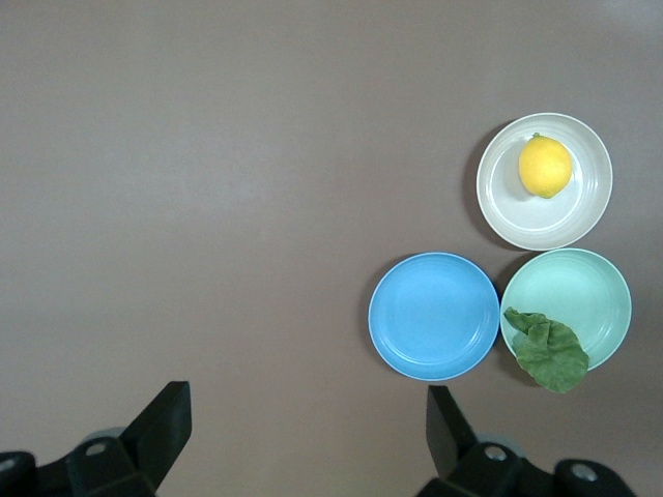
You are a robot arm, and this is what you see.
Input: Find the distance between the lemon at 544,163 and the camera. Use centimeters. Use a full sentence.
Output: The depth of the lemon at 544,163 is 53.7 centimeters.
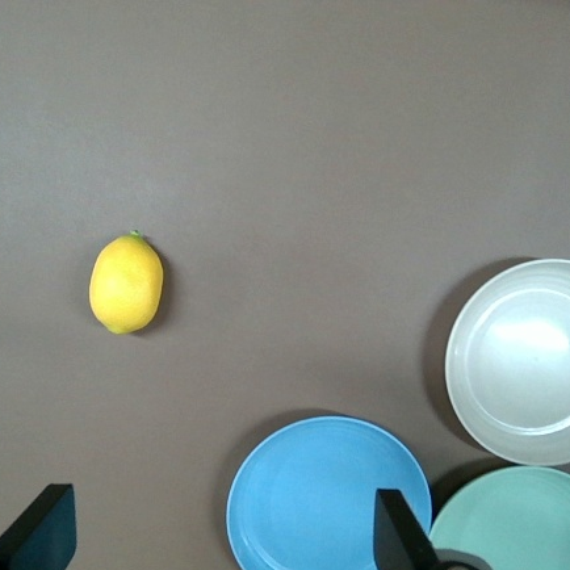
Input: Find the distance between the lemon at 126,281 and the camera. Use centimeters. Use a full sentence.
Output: The depth of the lemon at 126,281 is 43.4 centimeters.
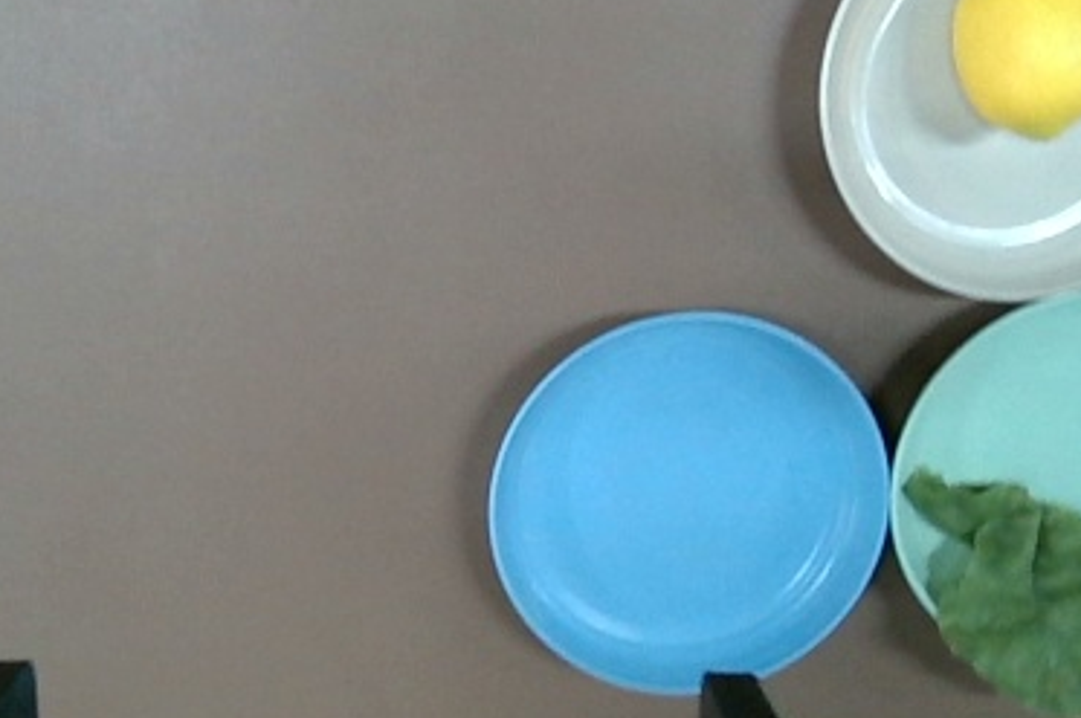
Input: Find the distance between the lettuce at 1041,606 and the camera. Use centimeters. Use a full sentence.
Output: The depth of the lettuce at 1041,606 is 56.6 centimeters.
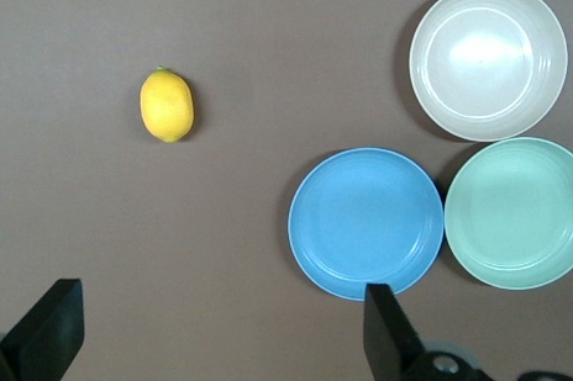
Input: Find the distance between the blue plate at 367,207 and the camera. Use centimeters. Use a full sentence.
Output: The depth of the blue plate at 367,207 is 62.1 centimeters.
